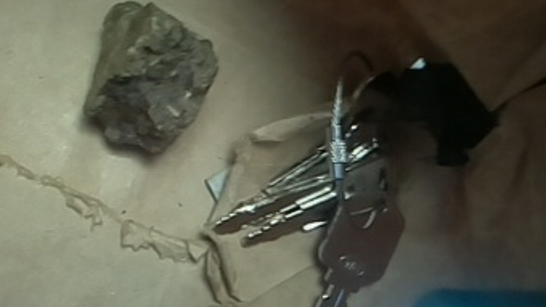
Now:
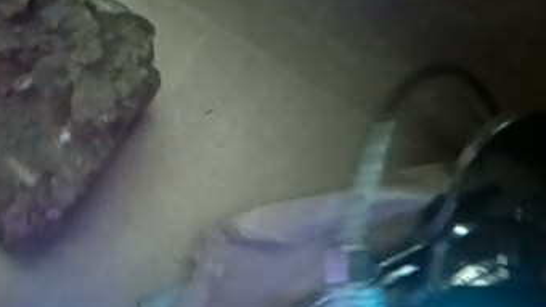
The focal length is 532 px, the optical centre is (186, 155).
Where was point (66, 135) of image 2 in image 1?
[189, 94]
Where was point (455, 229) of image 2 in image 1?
[351, 127]
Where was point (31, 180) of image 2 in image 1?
[177, 114]
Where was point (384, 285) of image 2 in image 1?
[321, 157]
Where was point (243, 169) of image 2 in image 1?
[245, 109]
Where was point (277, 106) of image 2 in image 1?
[257, 76]
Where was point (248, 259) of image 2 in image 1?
[256, 151]
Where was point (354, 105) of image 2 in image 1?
[295, 72]
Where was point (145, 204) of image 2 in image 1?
[201, 131]
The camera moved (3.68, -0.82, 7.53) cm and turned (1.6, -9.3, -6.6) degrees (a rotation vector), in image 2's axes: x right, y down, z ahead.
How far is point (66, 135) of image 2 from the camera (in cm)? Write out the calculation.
Same point in image 1: (189, 94)
Lens distortion: small
Without the rotation = (189, 94) rotated by (-1.6, 9.3, 6.6) degrees = (282, 114)
Parallax in x = 282 - 66 = 216 px
Pixels from centre = 282 - 186 = 96 px
Depth = (focal length × move right - pixels from centre × move ahead) / parallax = (532 × 3.68 - 96 × 7.53) / 216 = (1957.76 - 722.88) / 216 = 1234.88 / 216 = 5.7 cm
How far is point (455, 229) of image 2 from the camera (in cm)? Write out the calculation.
Same point in image 1: (351, 127)
Lens distortion: small
Without the rotation = (351, 127) rotated by (-1.6, 9.3, 6.6) degrees = (453, 166)
Parallax in y = 166 - 229 = -63 px
Pixels from centre = 166 - 155 = 11 px
Depth = (focal length × move down - pixels from centre × move ahead) / parallax = (532 × (-0.82) - 11 × 7.53) / (-63) = (-436.24 - 82.83) / (-63) = -519.07 / (-63) = 8.2 cm
